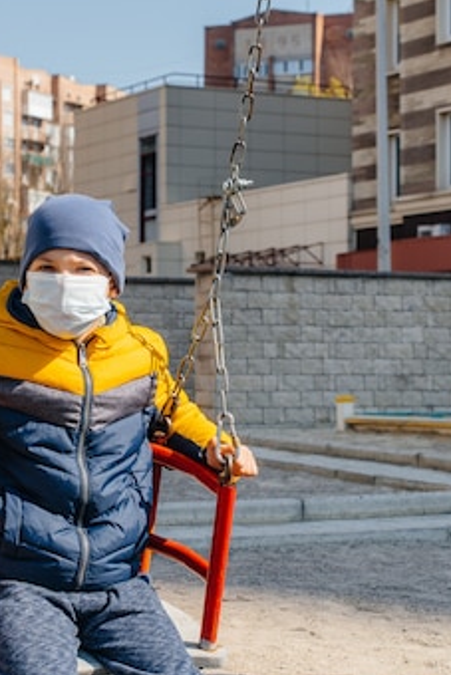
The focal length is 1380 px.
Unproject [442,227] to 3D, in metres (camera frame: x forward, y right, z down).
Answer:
(28.41, 4.39, -2.23)

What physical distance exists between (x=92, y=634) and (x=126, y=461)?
42 centimetres

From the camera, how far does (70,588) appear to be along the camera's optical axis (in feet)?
10.3

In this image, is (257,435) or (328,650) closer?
(328,650)

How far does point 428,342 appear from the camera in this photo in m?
19.7

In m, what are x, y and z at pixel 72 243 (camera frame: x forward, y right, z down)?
(3.35, -0.37, -0.23)

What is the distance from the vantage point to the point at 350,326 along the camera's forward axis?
19.2 meters

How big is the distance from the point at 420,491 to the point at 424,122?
1994 centimetres

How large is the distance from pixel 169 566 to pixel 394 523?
1.97 meters

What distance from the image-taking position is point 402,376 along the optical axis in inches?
770

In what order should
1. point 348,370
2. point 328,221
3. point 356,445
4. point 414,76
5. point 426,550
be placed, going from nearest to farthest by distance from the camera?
point 426,550 → point 356,445 → point 348,370 → point 414,76 → point 328,221

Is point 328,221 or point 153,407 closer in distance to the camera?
point 153,407

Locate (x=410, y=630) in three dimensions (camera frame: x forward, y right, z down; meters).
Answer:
(5.88, 0.79, 1.25)

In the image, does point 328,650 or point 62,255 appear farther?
point 328,650

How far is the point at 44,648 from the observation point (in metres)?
2.97

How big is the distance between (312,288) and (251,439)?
3381 millimetres

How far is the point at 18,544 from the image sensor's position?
3.09m

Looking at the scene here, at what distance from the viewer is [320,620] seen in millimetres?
6097

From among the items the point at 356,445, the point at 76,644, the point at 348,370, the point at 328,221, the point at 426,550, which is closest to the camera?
the point at 76,644

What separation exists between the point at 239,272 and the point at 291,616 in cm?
1239

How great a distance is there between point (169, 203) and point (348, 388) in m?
27.2

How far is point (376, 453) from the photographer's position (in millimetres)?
13629

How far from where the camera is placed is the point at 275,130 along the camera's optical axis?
4602cm
